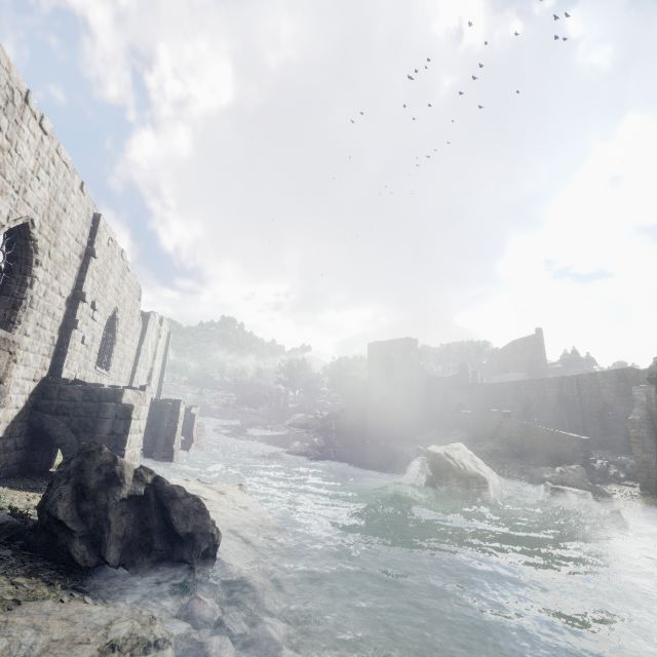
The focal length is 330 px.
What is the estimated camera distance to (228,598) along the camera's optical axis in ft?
22.9

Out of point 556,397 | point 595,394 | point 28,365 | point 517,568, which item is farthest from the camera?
point 556,397

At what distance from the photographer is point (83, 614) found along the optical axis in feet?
15.8

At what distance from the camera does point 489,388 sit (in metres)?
40.8

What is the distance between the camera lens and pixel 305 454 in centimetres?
3359

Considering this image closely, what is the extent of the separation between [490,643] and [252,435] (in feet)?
114

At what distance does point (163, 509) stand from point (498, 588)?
34.6 ft

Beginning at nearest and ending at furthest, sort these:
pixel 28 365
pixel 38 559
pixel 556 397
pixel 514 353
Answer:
pixel 38 559 → pixel 28 365 → pixel 556 397 → pixel 514 353

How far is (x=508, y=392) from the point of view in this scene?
38.5 metres

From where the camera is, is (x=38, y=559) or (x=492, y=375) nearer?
(x=38, y=559)

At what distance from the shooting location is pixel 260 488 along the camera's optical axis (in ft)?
61.4

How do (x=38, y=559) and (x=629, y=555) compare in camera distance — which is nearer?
(x=38, y=559)

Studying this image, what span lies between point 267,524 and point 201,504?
4193 mm

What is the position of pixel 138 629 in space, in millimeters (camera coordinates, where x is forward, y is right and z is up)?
(4730, -2742, -4339)

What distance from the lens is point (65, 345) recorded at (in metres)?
11.6

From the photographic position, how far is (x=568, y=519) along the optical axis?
51.2 feet

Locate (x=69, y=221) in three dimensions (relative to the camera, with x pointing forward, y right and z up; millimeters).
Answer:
(11125, -8778, 3633)

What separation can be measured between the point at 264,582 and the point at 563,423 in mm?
35238

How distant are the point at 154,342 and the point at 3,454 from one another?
17.1 meters

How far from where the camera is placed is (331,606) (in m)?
7.75

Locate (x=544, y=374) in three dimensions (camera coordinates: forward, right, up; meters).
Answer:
(65.88, 43.33, -9.16)

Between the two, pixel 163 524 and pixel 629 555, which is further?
pixel 629 555

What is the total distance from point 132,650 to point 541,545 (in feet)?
51.1
